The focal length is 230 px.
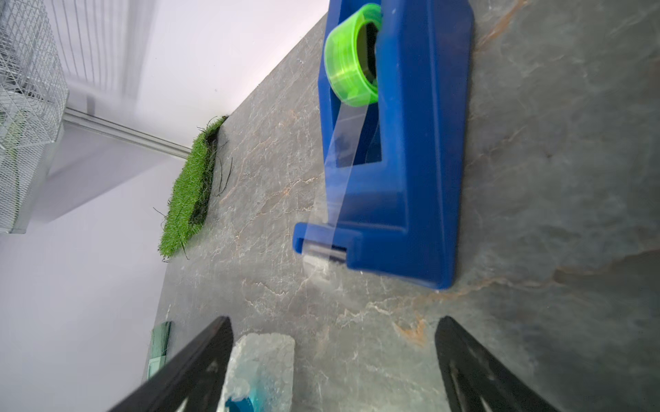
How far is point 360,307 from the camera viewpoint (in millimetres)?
152

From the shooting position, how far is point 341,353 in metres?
0.16

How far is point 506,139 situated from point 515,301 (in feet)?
0.22

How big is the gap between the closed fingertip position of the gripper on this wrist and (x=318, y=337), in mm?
93

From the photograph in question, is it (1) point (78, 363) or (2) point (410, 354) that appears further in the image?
(1) point (78, 363)

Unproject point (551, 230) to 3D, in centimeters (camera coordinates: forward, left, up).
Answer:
(9.2, -8.8, -1.1)

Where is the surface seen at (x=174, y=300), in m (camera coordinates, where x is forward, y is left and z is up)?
(0.557, 0.376, -0.222)

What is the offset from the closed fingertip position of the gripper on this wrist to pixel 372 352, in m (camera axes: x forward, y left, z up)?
(0.045, -0.025, -0.034)

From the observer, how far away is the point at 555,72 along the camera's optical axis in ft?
0.33

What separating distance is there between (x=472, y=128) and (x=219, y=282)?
1.216 ft

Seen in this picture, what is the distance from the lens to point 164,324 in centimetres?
54.0

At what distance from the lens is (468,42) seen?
12.2 cm

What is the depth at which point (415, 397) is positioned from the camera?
0.12 metres

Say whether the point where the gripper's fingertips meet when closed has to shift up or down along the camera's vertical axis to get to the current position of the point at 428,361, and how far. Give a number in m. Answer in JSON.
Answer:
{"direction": "down", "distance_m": 0.024}

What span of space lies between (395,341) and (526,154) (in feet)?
0.36

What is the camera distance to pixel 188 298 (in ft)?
1.54

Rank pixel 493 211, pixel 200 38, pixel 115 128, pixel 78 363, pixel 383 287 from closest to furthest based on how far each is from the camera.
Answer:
pixel 493 211 → pixel 383 287 → pixel 200 38 → pixel 78 363 → pixel 115 128

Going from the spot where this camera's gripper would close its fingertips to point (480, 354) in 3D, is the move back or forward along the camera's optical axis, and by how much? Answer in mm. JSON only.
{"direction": "back", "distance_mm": 28}

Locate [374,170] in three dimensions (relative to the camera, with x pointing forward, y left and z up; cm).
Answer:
(9.6, -1.8, 1.2)

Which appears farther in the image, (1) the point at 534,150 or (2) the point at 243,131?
(2) the point at 243,131

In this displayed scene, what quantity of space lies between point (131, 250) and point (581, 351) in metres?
0.89

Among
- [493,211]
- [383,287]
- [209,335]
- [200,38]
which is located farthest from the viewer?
[200,38]

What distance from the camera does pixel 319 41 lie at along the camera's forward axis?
266 mm

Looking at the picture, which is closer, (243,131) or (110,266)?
(243,131)

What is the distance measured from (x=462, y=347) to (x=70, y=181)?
0.91m

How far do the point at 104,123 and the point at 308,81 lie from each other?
734 millimetres

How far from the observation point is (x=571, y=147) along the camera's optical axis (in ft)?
0.30
